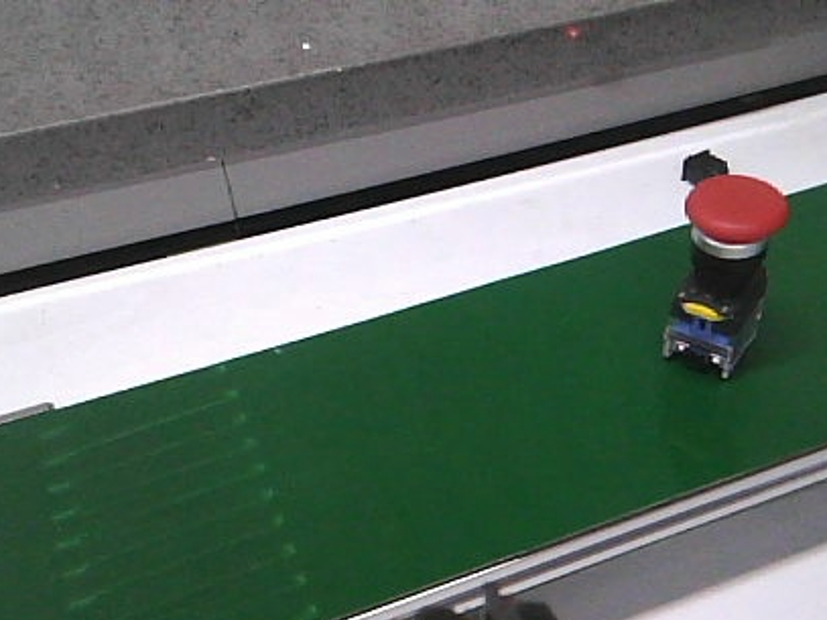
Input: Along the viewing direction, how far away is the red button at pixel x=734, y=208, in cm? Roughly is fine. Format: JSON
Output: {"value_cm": 36}
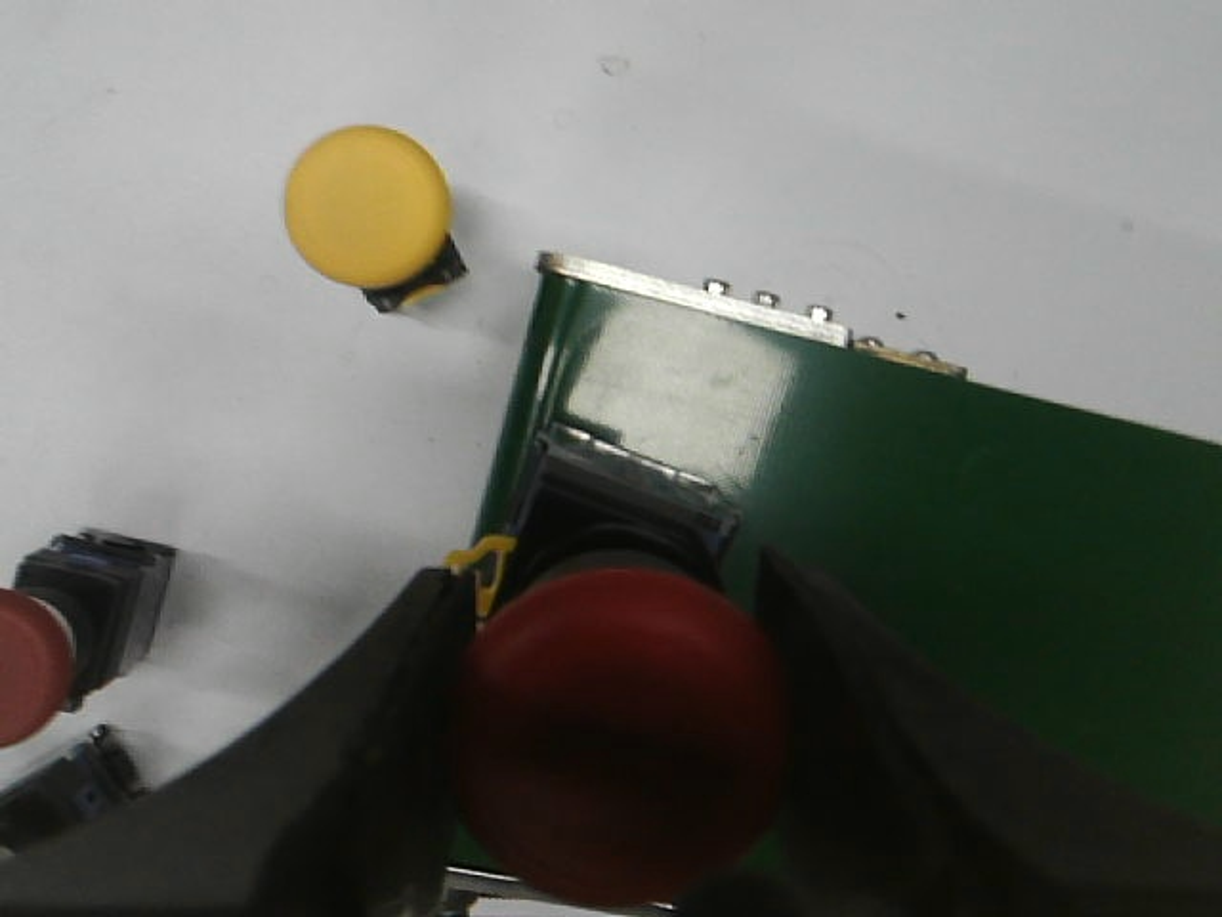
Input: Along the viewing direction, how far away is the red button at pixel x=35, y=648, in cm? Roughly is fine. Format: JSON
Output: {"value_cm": 22}
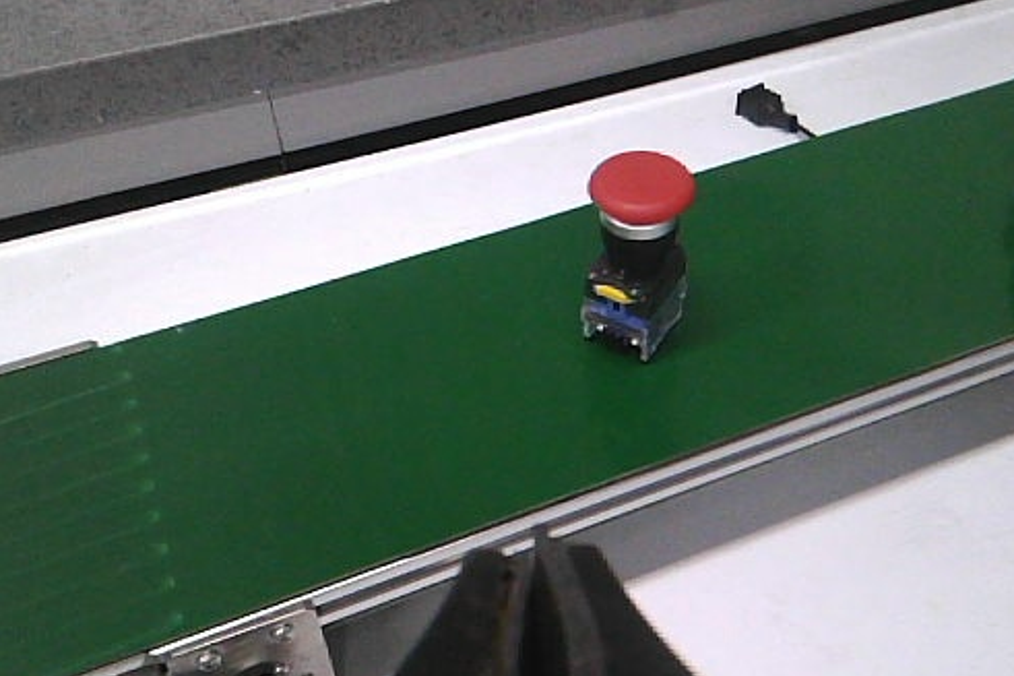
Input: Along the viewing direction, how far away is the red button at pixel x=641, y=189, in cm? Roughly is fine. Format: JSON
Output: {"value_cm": 34}
